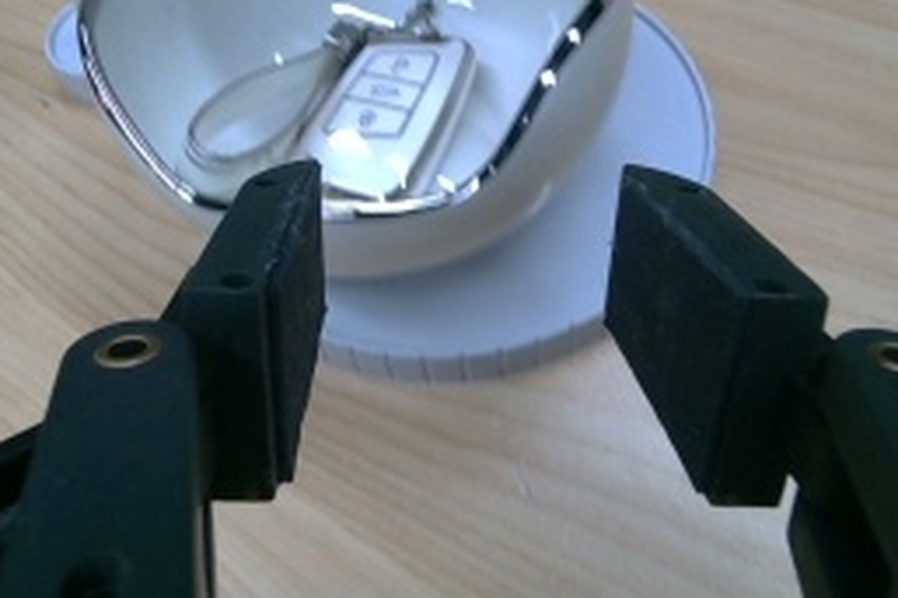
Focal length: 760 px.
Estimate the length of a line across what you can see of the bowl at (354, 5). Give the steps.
True span ≈ 12.8 cm
Edge pixels: (82, 34), (630, 23)
Span in pixels = √((630 - 82)² + (34 - 23)²) = 548 px
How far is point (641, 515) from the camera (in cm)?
18.5
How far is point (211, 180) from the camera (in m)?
0.18
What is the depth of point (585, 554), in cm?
18.1
